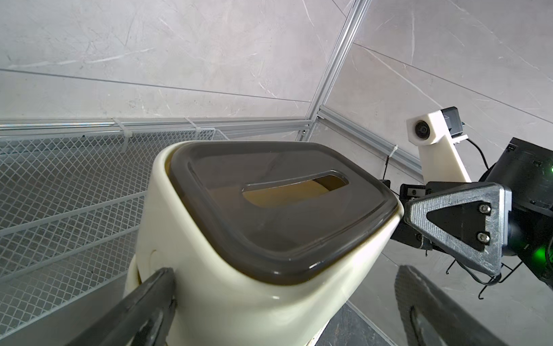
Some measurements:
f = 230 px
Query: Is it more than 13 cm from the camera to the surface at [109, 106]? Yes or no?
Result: yes
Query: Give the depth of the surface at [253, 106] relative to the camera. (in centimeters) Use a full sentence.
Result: The surface at [253, 106] sits 52.3 cm from the camera.
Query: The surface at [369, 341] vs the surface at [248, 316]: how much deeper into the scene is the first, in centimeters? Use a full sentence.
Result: Along the viewing axis, the surface at [369, 341] lies beyond the surface at [248, 316] by 59.7 cm.
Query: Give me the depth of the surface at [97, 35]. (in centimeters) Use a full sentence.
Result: The distance from the camera to the surface at [97, 35] is 25.5 cm.
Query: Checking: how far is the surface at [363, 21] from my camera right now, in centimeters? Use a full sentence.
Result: The camera is separated from the surface at [363, 21] by 63.3 cm.
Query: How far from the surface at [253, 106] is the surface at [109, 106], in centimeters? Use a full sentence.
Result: A string stretched from the surface at [109, 106] to the surface at [253, 106] would measure 28.1 cm.
